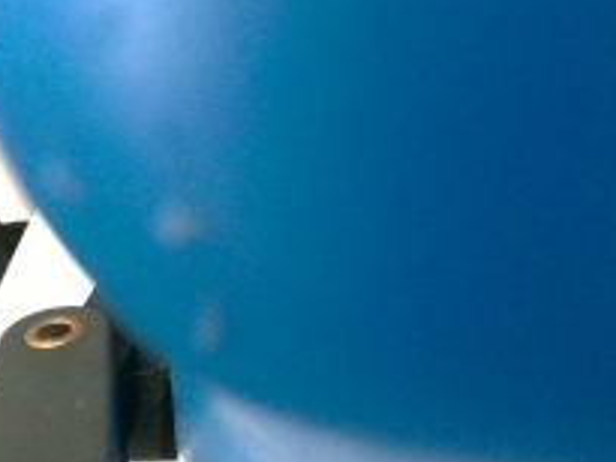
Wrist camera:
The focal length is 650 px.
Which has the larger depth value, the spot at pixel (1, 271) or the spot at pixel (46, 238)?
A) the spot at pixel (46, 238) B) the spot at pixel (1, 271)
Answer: B
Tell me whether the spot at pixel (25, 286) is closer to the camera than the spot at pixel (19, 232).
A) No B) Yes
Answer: B
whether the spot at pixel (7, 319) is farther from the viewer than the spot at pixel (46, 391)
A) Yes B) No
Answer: A
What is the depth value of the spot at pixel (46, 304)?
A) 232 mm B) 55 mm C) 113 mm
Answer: A
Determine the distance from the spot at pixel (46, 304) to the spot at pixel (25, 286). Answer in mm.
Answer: 11 mm
